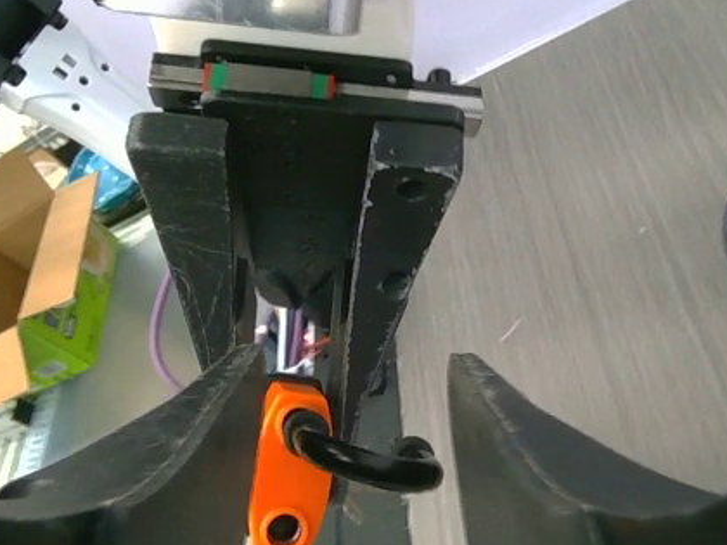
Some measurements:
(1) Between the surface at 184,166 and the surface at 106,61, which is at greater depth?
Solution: The surface at 106,61
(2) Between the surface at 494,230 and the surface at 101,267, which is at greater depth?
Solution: The surface at 101,267
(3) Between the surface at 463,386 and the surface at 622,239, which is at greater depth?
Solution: The surface at 622,239
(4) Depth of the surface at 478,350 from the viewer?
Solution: ~53.4 centimeters
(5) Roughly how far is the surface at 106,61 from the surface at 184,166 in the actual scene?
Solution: ~35.1 centimeters
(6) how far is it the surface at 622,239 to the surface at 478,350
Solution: ~13.9 centimeters
